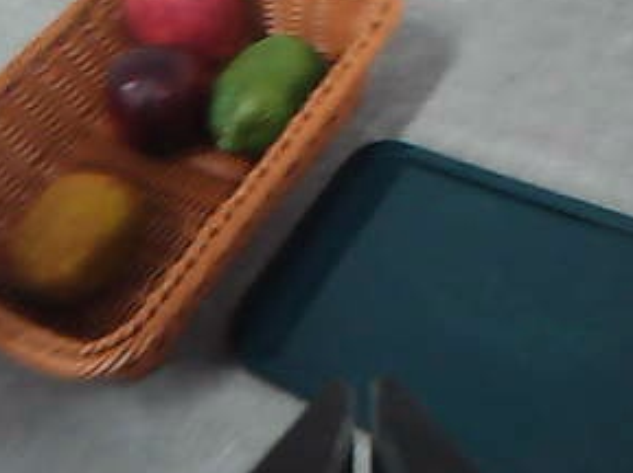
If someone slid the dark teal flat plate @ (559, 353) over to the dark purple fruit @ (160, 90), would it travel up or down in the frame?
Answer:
Up
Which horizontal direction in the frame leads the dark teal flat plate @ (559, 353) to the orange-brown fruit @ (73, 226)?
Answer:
Left
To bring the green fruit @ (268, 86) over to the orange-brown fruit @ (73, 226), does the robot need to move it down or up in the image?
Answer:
Down
